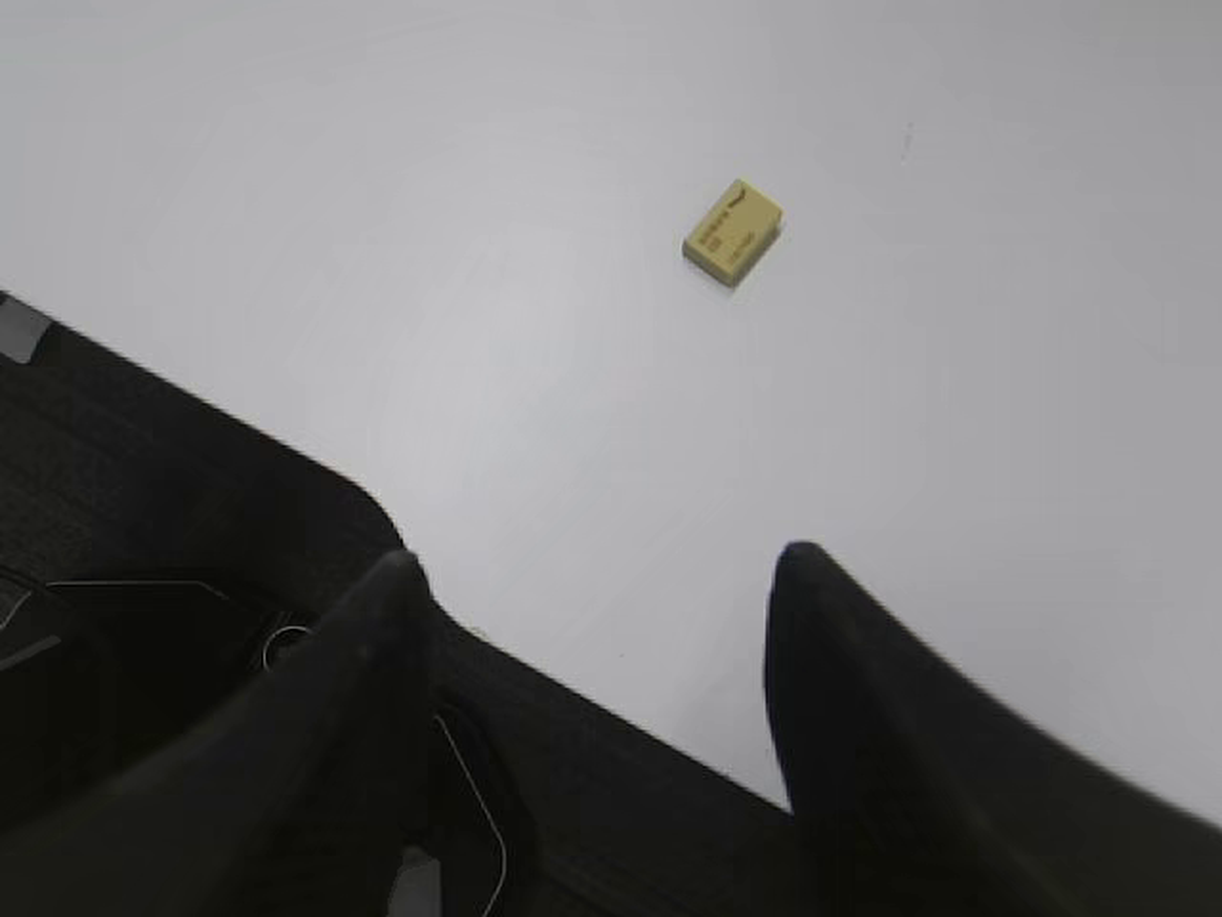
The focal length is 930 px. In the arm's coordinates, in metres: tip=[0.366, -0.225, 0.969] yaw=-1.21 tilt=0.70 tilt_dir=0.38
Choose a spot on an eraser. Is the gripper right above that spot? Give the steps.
Eraser: at (739, 228)
Spot straight below the gripper: (605, 659)
Error right in the picture ≈ 0.049 m
Error up in the picture ≈ 0.146 m
Picture right, in the arm's axes = (cos(yaw), sin(yaw)) = (cos(-1.21), sin(-1.21)) = (0.353, -0.936)
Picture up, in the arm's axes = (-sin(yaw), cos(yaw)) = (0.936, 0.353)
Move = error right · picture right + error up · picture up = 0.049 · (0.353, -0.936) + 0.146 · (0.936, 0.353) = (0.154, 0.006) m
Target = tip + move = (0.366, -0.225) + (0.154, 0.006) = (0.520, -0.219) m
Length of the move = √(0.154² + 0.006²) = 0.154 m
Lined up (within 0.02 m)? 0.154 ≥ 0.02, so no
